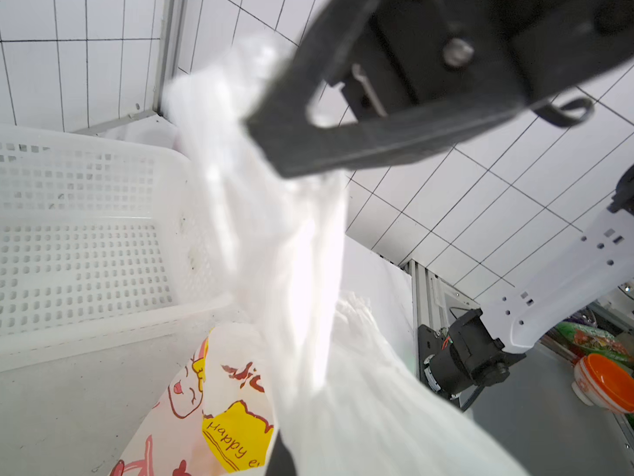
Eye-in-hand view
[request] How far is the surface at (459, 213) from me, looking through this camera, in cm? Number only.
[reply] 67.6
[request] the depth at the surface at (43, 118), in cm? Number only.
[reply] 45.1
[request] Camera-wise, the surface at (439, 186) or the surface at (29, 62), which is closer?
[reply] surface at (29, 62)
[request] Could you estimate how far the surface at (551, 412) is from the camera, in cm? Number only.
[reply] 61.1
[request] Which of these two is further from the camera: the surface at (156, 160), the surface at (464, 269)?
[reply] surface at (464, 269)
